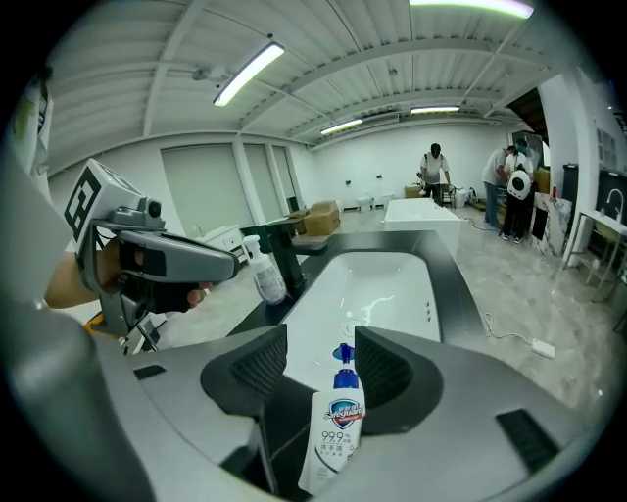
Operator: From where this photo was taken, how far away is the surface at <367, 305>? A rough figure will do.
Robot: 0.4 m
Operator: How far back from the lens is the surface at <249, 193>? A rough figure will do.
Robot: 3.1 m
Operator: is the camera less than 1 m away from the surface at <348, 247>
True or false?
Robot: true
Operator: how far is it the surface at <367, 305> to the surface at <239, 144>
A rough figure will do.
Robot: 4.0 m
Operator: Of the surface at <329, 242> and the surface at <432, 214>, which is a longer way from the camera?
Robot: the surface at <432, 214>
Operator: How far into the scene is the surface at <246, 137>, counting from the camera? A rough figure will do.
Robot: 2.8 m
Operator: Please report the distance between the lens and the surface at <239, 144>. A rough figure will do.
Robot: 2.7 m
